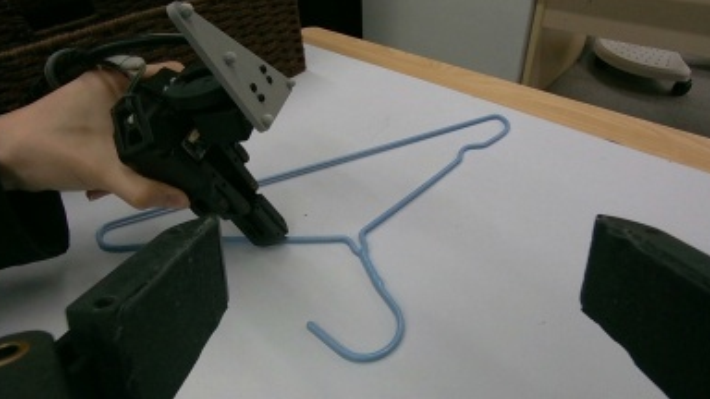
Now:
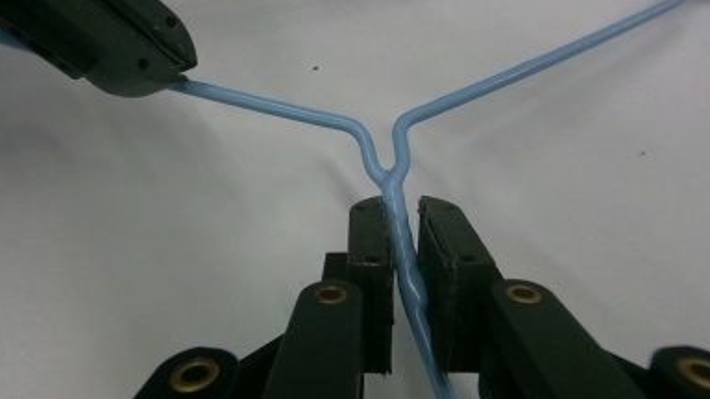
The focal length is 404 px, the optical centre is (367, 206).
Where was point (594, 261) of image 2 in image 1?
[439, 270]
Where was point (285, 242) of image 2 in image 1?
[305, 287]
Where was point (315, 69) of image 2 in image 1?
[306, 215]
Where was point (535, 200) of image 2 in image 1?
[412, 252]
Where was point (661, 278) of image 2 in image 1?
[467, 271]
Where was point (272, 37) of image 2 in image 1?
[282, 204]
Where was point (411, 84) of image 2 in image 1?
[352, 214]
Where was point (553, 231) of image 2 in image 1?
[421, 262]
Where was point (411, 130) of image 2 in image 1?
[354, 233]
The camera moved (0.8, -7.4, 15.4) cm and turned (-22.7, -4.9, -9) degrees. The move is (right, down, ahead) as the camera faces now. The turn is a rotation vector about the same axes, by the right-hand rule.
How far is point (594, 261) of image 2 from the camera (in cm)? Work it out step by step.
In image 1: (439, 270)
Lens distortion: small
Without the rotation = (439, 270) rotated by (22.7, 4.9, 9) degrees = (478, 122)
Shift in y = 122 - 261 = -139 px
Pixels from centre = 122 - 206 = -84 px
Depth = (focal length * move down - pixels from centre * move ahead) / shift = (404 * (-7.4) - (-84) * 15.4) / (-139) = (-2989.6 - (-1293.6)) / (-139) = -1696 / (-139) = 12.2 cm
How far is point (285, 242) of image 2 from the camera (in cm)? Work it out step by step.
In image 1: (305, 287)
Lens distortion: small
Without the rotation = (305, 287) rotated by (22.7, 4.9, 9) degrees = (341, 117)
Shift in y = 117 - 242 = -125 px
Pixels from centre = 117 - 206 = -89 px
Depth = (focal length * move down - pixels from centre * move ahead) / shift = (404 * (-7.4) - (-89) * 15.4) / (-125) = (-2989.6 - (-1370.6)) / (-125) = -1619 / (-125) = 13.0 cm
